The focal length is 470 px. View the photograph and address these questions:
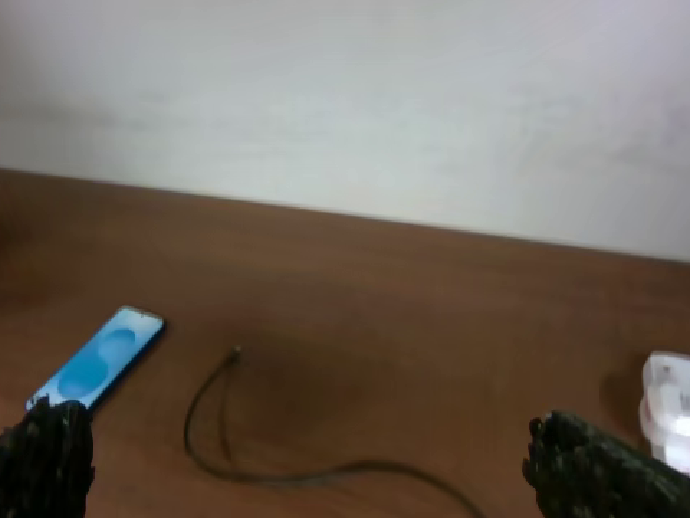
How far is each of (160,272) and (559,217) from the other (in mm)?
548

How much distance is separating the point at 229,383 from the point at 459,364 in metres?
0.247

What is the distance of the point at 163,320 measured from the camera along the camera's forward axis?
567 millimetres

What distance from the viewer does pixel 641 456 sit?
2.93 inches

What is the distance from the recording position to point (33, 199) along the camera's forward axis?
0.827 metres

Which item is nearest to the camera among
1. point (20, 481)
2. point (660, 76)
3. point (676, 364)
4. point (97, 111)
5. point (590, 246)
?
point (20, 481)

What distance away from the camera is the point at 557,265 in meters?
0.616

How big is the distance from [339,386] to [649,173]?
43.1 centimetres

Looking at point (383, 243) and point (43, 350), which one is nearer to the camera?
point (43, 350)

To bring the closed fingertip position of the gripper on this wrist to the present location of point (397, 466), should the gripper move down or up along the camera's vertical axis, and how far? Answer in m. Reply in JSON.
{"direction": "down", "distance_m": 0.152}

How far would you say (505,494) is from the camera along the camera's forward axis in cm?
40.1

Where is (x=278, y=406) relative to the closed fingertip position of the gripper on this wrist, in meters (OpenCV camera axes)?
(-0.063, 0.116, 0.379)

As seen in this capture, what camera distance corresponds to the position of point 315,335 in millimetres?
544

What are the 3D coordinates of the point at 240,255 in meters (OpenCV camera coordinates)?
(-0.151, -0.005, 0.666)

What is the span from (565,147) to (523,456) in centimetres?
35.4

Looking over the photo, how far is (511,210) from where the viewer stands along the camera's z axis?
639 mm

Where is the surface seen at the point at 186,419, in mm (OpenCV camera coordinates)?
(-161, 163, 464)

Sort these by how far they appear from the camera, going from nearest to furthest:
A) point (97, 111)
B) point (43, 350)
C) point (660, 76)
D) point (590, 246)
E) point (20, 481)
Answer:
point (20, 481)
point (660, 76)
point (43, 350)
point (590, 246)
point (97, 111)

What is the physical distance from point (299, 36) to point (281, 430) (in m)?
0.461

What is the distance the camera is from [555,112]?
54.4 cm

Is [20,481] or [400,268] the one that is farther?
[400,268]

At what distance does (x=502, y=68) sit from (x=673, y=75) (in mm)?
165

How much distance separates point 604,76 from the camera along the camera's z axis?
1.661ft

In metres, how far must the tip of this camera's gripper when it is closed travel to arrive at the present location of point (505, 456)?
0.390

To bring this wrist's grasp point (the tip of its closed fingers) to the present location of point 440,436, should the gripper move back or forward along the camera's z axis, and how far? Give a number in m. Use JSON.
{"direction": "forward", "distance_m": 0.348}

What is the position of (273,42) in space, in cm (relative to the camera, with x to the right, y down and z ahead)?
(-9.2, -27.7, 59.0)

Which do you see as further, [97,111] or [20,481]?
[97,111]
